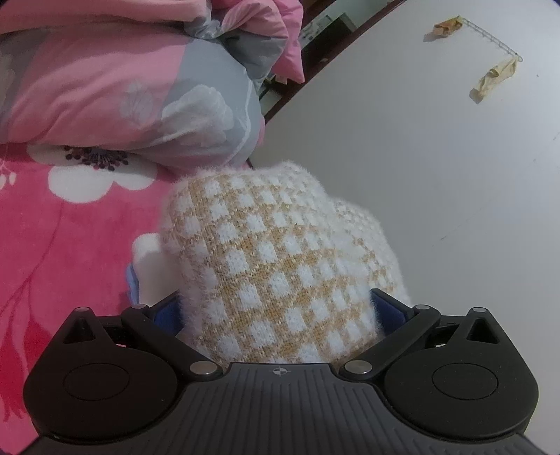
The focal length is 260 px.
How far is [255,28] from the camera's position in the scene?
338 mm

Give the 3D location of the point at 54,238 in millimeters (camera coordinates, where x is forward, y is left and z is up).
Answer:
(198, 235, -6)

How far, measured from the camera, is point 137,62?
21.7 centimetres

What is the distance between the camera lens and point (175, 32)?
0.800 ft

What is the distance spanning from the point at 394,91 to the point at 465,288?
108.7cm

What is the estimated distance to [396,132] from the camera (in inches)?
46.65

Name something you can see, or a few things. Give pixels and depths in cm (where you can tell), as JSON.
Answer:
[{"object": "fuzzy white-and-tan checked sweater", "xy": [280, 266]}, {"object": "rolled pink-and-grey quilt", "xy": [123, 95], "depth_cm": 22.2}, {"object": "pink floral bedspread", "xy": [70, 228], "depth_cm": 21.9}]

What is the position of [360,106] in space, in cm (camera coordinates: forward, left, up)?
(136.0, -48.0, 74.5)

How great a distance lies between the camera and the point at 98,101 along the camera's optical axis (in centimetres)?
20.7

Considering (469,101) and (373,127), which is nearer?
(469,101)

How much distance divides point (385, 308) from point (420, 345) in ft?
0.122

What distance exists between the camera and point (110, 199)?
27.9 centimetres

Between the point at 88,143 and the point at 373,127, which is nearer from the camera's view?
the point at 88,143

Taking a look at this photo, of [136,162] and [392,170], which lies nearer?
[136,162]

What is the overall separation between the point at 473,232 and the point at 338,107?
42.18 inches

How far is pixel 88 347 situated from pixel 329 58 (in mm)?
2077

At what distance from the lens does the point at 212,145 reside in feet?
1.105

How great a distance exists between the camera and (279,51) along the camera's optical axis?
15.44 inches
